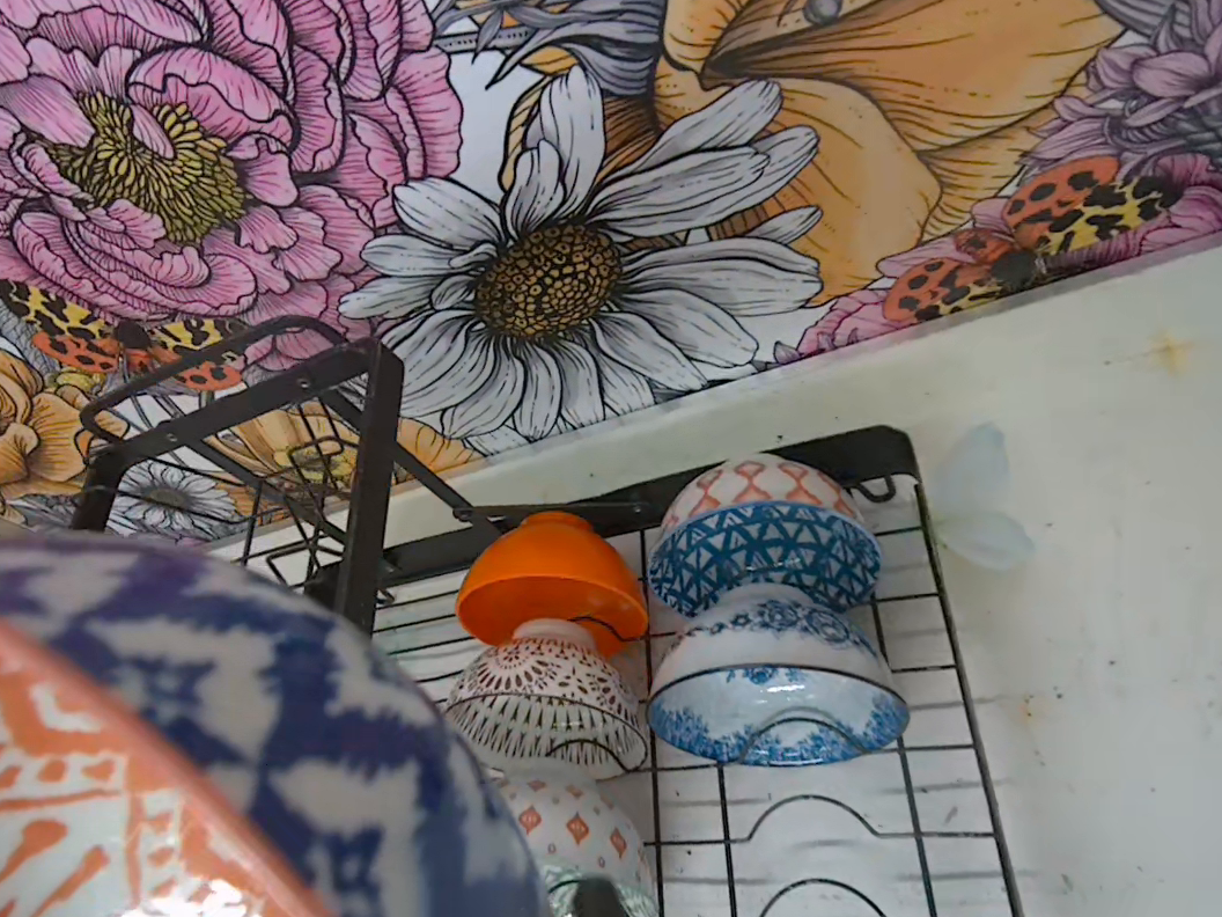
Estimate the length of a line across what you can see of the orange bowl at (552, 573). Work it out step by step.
Actual span: about 9.5 cm
Opposite edges: (470, 571), (640, 590)
Apparent span = sqrt((640 - 470)^2 + (590 - 571)^2) = 171 px
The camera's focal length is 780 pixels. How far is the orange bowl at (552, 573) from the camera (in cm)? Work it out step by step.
Distance from the camera = focal length * actual span / apparent span = 780 * 9.5 / 171 = 43.3 cm
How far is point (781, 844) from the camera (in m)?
0.396
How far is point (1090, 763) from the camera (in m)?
0.354
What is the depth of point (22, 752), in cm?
10.8
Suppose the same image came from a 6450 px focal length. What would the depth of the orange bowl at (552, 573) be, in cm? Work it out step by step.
Distance from the camera = focal length * actual span / apparent span = 6450 * 9.5 / 171 = 358.3 cm
